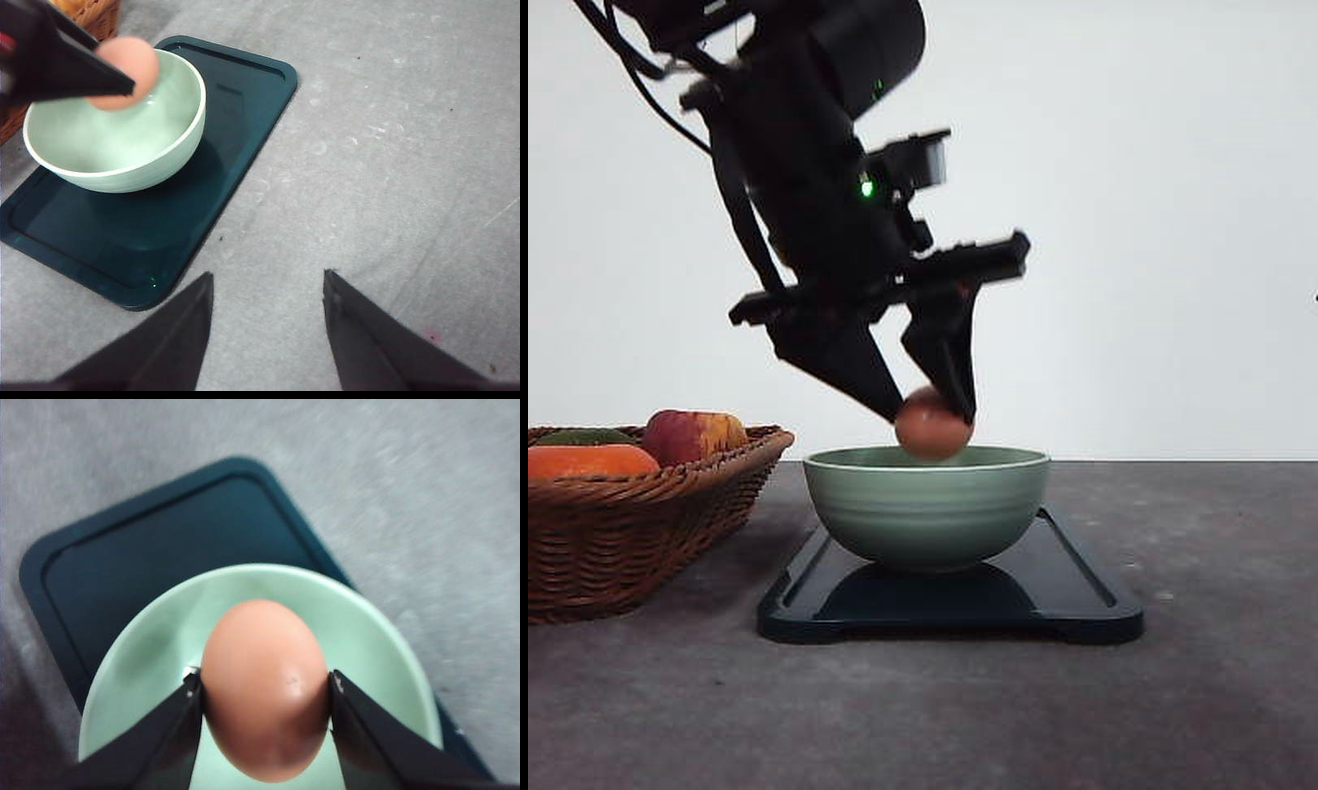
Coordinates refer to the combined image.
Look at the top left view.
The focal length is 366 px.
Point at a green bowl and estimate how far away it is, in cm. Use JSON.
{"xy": [114, 138], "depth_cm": 32.2}
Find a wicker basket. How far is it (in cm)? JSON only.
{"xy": [90, 14], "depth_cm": 34.6}
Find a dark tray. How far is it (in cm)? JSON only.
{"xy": [218, 170], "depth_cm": 31.0}
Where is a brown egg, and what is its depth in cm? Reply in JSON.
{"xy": [126, 72], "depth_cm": 23.8}
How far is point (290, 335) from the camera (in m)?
0.242
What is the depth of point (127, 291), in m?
0.255
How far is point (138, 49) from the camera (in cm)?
24.6
